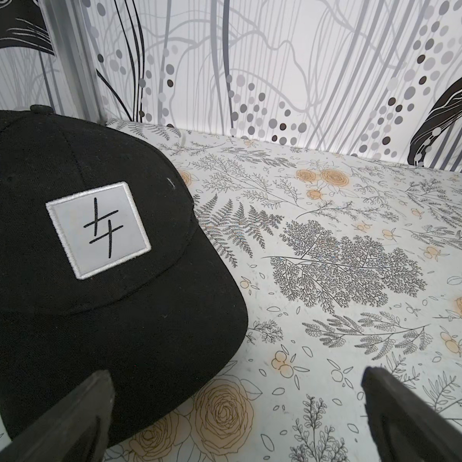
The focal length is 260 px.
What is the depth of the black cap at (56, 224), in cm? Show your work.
Real size ≈ 21.8 cm
Edge pixels: (1, 110), (153, 423)
Size in pixels = √((153 − 1)² + (423 − 110)²) = 348 px
Depth = focal length × real size / size in pixels = 260 × 21.8 / 348 = 16.3 cm
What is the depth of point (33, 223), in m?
0.157
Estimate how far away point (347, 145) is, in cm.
43.7
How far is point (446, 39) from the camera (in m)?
0.339
